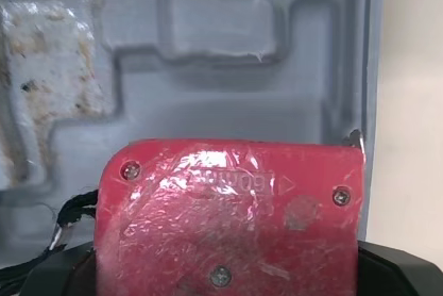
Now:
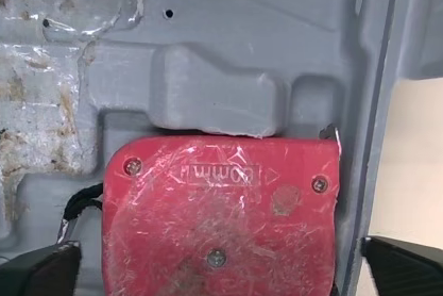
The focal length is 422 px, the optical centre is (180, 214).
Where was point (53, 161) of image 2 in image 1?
[78, 105]
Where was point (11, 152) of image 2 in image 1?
[39, 102]
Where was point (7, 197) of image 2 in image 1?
[41, 145]
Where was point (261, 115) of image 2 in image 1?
[261, 34]
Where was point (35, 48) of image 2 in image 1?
[52, 3]
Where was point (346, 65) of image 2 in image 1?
out of view
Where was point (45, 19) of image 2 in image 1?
out of view
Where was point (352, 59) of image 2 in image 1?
out of view
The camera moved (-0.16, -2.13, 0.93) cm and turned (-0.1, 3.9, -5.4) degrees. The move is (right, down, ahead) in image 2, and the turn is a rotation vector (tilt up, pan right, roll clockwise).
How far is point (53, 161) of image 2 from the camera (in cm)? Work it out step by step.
Match in image 1: (78, 105)
Lens distortion: small
Corrected for the turn = (78, 105) rotated by (0.1, -3.9, 5.4) degrees = (58, 92)
Parallax in y = 92 - 161 = -69 px
Pixels from centre = 92 - 214 = -122 px
Depth = (focal length * move down - pixels from centre * move ahead) / parallax = (422 * (-2.13) - (-122) * 0.93) / (-69) = (-898.86 - (-113.46)) / (-69) = -785.4 / (-69) = 11.4 cm
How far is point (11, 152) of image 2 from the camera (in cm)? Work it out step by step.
Match in image 1: (39, 102)
Lens distortion: small
Corrected for the turn = (39, 102) rotated by (0.1, -3.9, 5.4) degrees = (18, 84)
Parallax in y = 84 - 152 = -68 px
Pixels from centre = 84 - 214 = -130 px
Depth = (focal length * move down - pixels from centre * move ahead) / parallax = (422 * (-2.13) - (-130) * 0.93) / (-68) = (-898.86 - (-120.9)) / (-68) = -777.96 / (-68) = 11.4 cm
